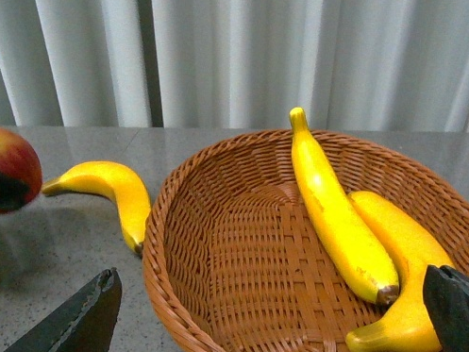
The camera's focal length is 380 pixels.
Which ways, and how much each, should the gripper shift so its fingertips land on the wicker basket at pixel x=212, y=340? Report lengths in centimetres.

1.7 cm to the left, 8.8 cm down and 4.9 cm forward

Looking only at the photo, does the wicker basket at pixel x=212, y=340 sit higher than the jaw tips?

no

